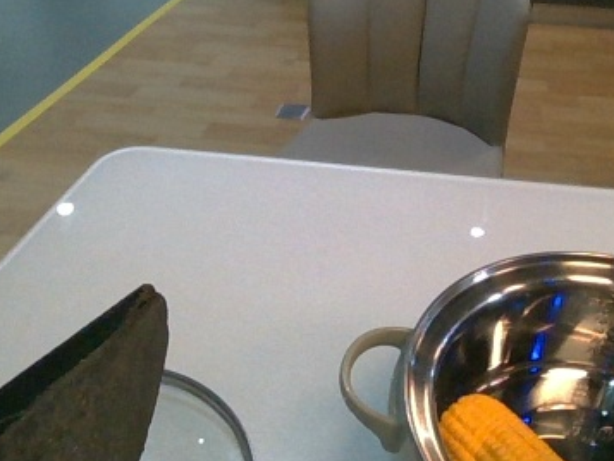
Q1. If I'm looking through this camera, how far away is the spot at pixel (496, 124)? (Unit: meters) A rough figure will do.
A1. 1.41 m

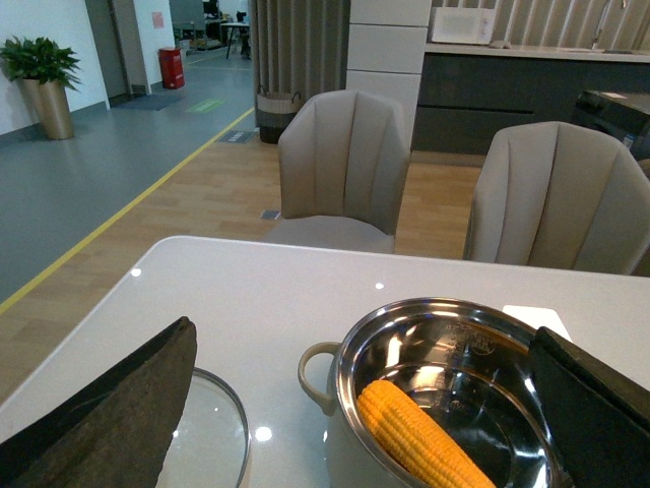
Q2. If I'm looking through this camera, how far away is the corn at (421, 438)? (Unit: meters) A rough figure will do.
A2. 0.34 m

